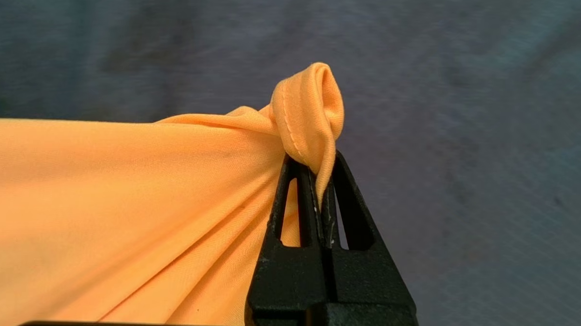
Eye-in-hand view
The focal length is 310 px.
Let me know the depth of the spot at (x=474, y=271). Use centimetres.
19.9cm.

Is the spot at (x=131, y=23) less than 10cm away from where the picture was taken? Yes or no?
No.

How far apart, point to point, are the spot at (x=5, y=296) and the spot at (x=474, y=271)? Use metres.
0.245m.

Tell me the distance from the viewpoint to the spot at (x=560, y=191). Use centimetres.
19.6cm.

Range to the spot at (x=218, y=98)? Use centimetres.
16.5cm.

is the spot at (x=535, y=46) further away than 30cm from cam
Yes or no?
No.

